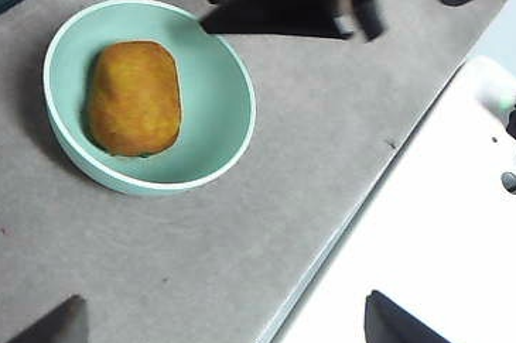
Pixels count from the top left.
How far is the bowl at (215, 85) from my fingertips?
Around 11.6 inches.
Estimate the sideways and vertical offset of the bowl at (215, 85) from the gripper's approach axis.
Left: 0.4 inches, down: 1.1 inches.
